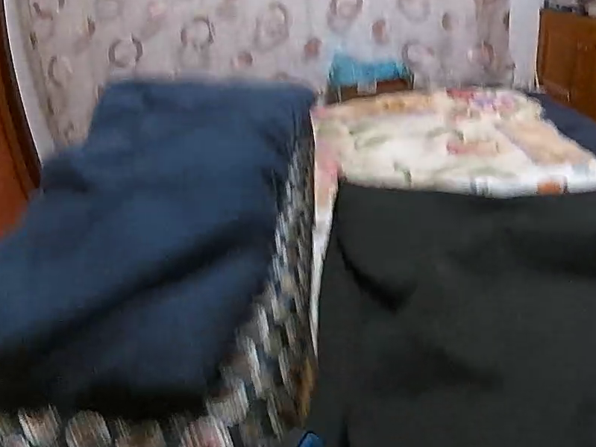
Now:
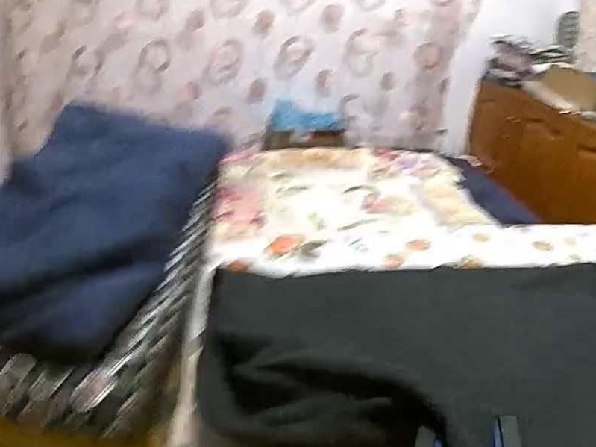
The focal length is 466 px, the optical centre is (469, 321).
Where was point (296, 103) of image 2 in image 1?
[355, 56]
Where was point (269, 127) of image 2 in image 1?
[331, 84]
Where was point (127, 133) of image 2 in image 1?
[189, 100]
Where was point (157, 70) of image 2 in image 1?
[201, 46]
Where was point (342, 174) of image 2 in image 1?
[420, 120]
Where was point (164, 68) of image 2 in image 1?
[209, 43]
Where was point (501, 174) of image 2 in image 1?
[581, 104]
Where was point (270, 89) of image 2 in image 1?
[325, 45]
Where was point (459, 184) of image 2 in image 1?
[543, 118]
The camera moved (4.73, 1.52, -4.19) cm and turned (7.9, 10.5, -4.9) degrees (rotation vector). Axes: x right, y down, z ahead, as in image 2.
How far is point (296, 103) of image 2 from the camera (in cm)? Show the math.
In image 1: (355, 56)
Lens distortion: too large to triangulate
Depth ≈ 169.4 cm
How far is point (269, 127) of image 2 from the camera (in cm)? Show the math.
In image 1: (331, 84)
Lens distortion: too large to triangulate
Depth ≈ 165.1 cm
